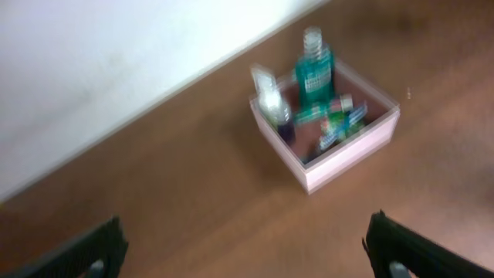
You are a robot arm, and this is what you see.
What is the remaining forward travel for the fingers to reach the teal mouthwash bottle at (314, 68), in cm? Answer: The teal mouthwash bottle at (314, 68) is 41 cm ahead.
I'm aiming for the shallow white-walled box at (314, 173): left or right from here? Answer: From what I can see, right.
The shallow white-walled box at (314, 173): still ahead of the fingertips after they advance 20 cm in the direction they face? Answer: Yep.
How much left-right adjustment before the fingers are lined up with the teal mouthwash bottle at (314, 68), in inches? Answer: 5 in to the right, more or less.
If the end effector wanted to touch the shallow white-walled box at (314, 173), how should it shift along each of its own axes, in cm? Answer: Using the gripper's own axes, the move from the fingertips to the shallow white-walled box at (314, 173) is 11 cm to the right, 16 cm down and 27 cm forward.
